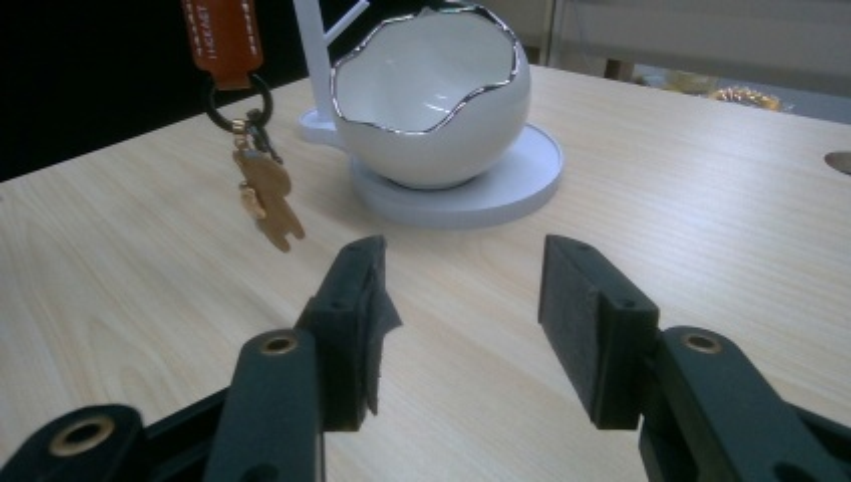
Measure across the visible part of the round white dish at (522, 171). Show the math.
Real size ≈ 14.9 cm
Edge pixels: (366, 203), (563, 164)
Size in the image = √((563 − 366)² + (203 − 164)²) = 201 px
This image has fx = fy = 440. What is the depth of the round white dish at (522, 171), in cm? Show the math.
Depth = focal length × real size ÷ size in the image = 440 × 14.9 ÷ 201 = 32.6 cm
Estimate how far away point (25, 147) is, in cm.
51.5
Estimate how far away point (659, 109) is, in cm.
43.8
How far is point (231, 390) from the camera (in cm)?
5.8
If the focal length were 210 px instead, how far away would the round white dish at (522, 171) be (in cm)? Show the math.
Depth = focal length × real size ÷ size in the image = 210 × 14.9 ÷ 201 = 15.6 cm
